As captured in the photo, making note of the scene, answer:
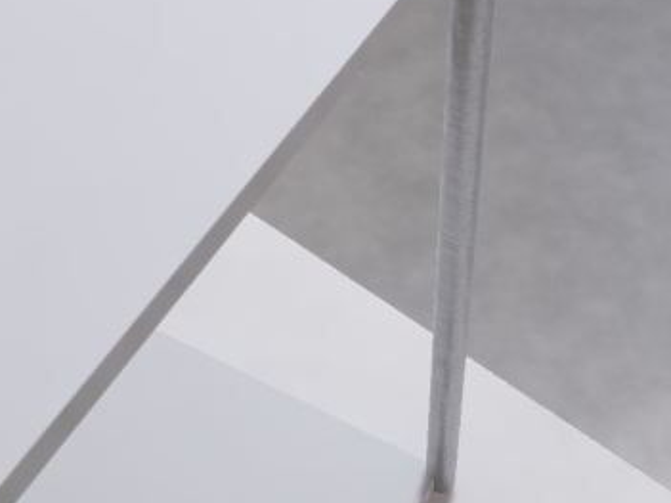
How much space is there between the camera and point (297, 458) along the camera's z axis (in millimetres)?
611

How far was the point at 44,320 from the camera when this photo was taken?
28.4 centimetres

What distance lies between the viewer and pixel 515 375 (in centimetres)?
174.9

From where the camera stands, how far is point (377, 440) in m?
0.62

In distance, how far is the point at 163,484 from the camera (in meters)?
0.60

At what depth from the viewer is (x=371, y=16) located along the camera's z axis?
0.34m
